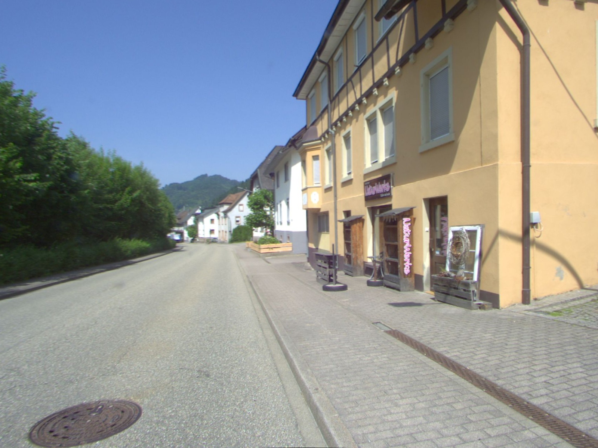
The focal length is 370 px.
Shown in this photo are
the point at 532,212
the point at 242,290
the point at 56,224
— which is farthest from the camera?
the point at 56,224

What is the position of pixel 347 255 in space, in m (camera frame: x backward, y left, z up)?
(-12.58, -1.65, -1.03)

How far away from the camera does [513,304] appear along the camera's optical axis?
601 centimetres

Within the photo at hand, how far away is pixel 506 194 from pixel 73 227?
85.2ft

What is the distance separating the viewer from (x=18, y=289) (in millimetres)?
12189

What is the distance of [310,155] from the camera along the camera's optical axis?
17.8m

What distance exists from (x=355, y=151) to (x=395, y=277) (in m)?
5.24

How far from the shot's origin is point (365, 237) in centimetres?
1199

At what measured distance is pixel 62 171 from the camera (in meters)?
18.5

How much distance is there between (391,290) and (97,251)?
19.8 m

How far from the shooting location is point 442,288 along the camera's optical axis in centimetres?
791

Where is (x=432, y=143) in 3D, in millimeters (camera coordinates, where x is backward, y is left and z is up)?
(-8308, -3022, 1756)

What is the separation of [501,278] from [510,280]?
0.53 ft

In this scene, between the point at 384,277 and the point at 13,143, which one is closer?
the point at 384,277

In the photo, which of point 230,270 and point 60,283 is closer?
point 60,283

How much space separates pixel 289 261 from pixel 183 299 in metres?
13.1

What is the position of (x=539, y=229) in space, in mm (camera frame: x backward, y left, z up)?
(-6138, -4063, -87)

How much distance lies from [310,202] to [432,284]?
10033 millimetres

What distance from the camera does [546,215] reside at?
6162mm

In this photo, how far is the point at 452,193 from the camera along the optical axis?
286 inches

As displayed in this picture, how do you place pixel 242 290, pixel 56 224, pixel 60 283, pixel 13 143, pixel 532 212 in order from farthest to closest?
pixel 56 224 > pixel 13 143 > pixel 60 283 > pixel 242 290 > pixel 532 212

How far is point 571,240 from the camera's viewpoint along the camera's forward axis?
626 cm

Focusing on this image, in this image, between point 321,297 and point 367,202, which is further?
point 367,202
